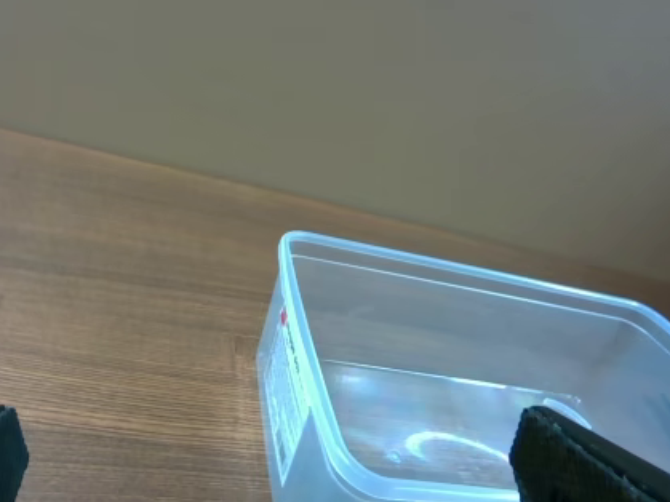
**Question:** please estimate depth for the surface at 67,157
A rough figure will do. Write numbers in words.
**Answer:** Twenty inches.

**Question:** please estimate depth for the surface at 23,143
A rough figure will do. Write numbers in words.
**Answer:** Twenty inches.

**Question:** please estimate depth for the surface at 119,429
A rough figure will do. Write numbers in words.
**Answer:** Eleven inches.

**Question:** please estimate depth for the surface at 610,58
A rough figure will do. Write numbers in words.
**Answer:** Twenty-five inches.

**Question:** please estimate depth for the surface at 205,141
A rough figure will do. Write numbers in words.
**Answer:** Twenty-three inches.

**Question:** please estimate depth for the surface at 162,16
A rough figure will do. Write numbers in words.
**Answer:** Twenty inches.

